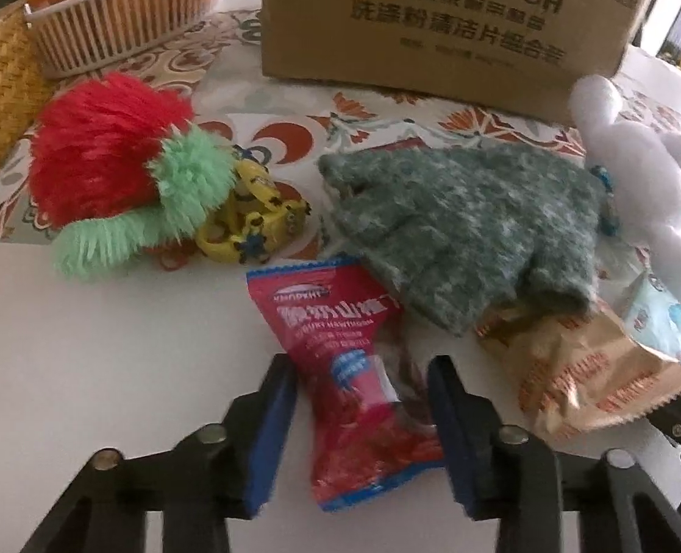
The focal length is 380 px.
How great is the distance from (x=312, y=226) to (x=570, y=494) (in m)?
0.14

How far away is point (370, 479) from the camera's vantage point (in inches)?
3.74

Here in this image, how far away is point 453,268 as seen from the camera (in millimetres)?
107

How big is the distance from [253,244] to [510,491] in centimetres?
11.7

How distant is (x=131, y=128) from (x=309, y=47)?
13.3 cm

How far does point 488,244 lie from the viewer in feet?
0.35

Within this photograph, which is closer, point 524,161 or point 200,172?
point 200,172

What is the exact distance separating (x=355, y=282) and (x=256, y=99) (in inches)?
6.03

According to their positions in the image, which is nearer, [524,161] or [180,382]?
[180,382]

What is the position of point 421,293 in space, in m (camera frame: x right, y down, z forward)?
(0.024, 0.005, 0.107)

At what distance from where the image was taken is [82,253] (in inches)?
3.85

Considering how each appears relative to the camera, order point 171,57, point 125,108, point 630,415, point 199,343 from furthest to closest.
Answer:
point 171,57 → point 199,343 → point 125,108 → point 630,415

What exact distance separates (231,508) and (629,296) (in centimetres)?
16.1

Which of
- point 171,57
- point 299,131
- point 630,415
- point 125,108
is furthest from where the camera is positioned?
point 171,57

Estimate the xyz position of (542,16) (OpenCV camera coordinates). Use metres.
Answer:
(0.114, -0.150, 0.154)

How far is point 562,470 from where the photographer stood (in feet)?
0.21

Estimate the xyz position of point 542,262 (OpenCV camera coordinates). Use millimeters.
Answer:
(64, -4, 107)

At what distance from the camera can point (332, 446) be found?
0.10 meters

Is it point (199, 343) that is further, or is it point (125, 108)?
point (199, 343)

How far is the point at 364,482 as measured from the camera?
95 millimetres

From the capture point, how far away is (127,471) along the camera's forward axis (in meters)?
0.07

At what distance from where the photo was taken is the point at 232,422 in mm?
84

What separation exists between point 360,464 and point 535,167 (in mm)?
137
